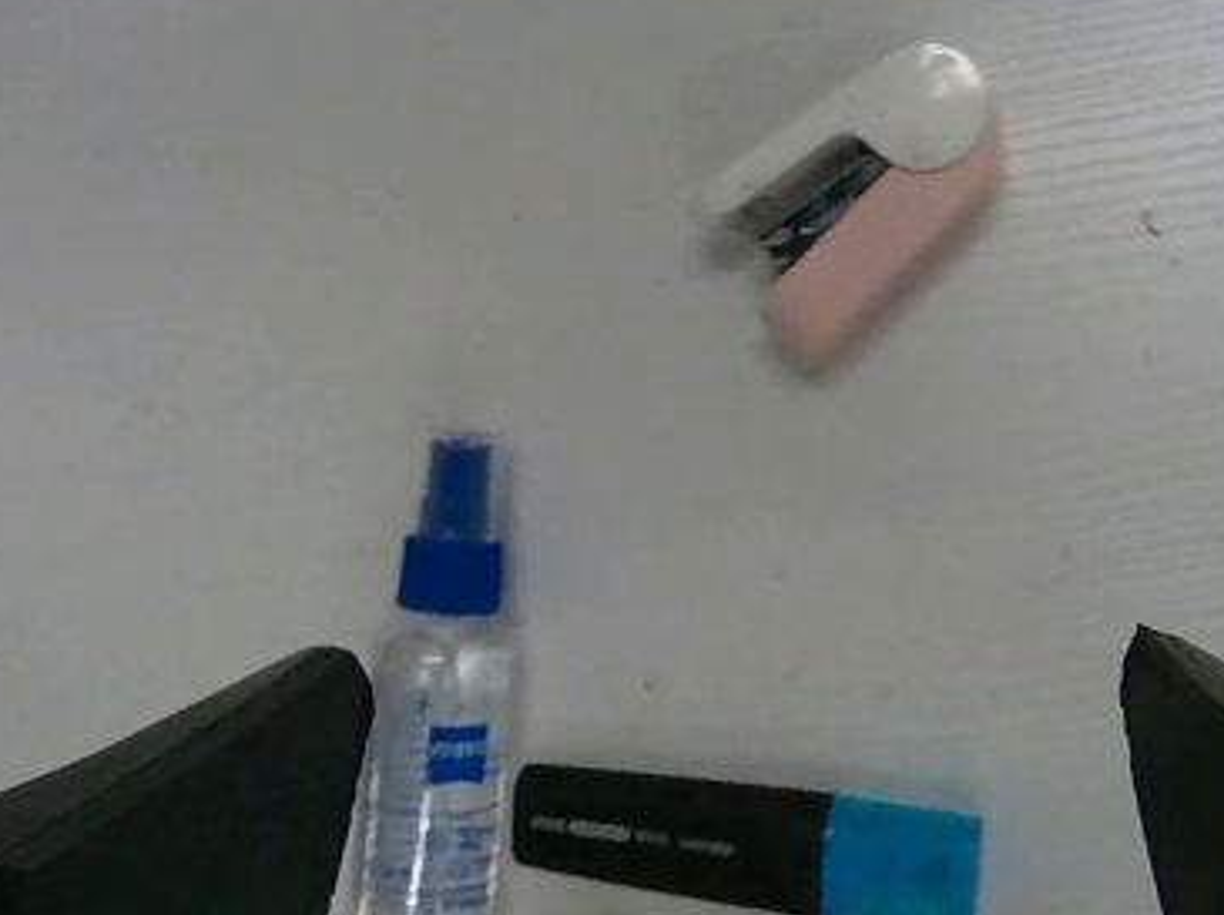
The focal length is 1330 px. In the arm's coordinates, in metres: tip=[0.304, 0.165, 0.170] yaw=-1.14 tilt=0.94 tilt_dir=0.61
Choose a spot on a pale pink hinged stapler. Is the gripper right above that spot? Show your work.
Pale pink hinged stapler: pixel (873, 179)
Going straight down, the gripper lands at: (924, 611)
Gap right in the picture ≈ -0.005 m
Gap up in the picture ≈ 0.087 m
Picture right, in the arm's axes = (cos(yaw), sin(yaw)) = (cos(-1.14), sin(-1.14)) = (0.418, -0.909)
Picture up, in the arm's axes = (-sin(yaw), cos(yaw)) = (0.909, 0.418)
Move = gap right × picture right + gap up × picture up = -0.005 × (0.418, -0.909) + 0.087 × (0.909, 0.418) = (0.077, 0.041) m
Target = tip + move = (0.304, 0.165) + (0.077, 0.041) = (0.381, 0.206) m
Distance to move = √(0.077² + 0.041²) = 0.087 m
Lined up (within 0.02 m)? 0.087 ≥ 0.02, so no
